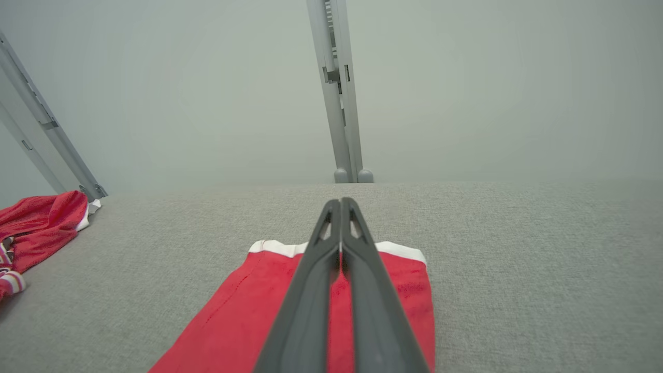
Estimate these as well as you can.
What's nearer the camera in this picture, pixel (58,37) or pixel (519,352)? pixel (519,352)
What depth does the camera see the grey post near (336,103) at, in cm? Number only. 62.0
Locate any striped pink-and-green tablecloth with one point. Not in view.
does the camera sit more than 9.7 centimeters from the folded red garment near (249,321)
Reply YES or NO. YES.
